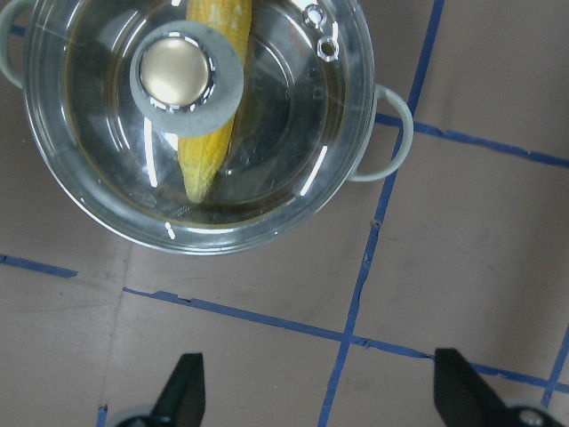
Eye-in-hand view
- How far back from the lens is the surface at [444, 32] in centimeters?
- Around 41.3 cm.
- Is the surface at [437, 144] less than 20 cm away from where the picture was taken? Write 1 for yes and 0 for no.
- 0
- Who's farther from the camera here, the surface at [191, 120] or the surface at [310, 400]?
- The surface at [310, 400].
